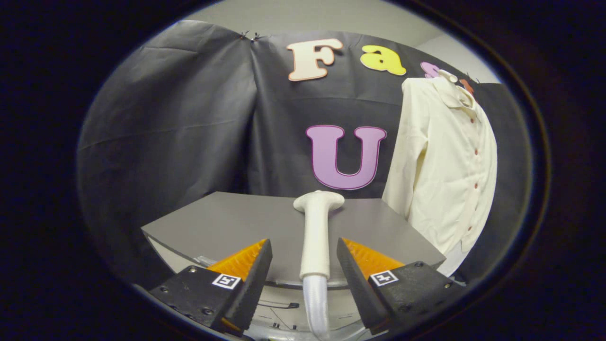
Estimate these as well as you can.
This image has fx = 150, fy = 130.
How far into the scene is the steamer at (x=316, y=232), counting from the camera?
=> Measured from the camera, the steamer at (x=316, y=232) is 19.1 cm away.
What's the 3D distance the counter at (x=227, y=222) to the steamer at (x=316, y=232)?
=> The distance separating the counter at (x=227, y=222) and the steamer at (x=316, y=232) is roughly 18.2 cm.
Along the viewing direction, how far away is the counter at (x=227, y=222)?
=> The camera sees the counter at (x=227, y=222) at a depth of 26.2 cm.
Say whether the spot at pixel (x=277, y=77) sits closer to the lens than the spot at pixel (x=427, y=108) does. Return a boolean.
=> False
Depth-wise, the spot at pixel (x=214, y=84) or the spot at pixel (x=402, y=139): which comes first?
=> Comparing how far the spot at pixel (x=214, y=84) and the spot at pixel (x=402, y=139) are from the camera, the nearer is the spot at pixel (x=402, y=139).
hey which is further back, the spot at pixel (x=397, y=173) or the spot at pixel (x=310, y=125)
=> Between the spot at pixel (x=397, y=173) and the spot at pixel (x=310, y=125), the one lying at greater depth is the spot at pixel (x=310, y=125).
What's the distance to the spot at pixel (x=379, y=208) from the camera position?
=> The range from the camera to the spot at pixel (x=379, y=208) is 34.2 cm.
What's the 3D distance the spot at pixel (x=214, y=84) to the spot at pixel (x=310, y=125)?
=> Measured in 3D, the distance from the spot at pixel (x=214, y=84) to the spot at pixel (x=310, y=125) is 42.5 cm.
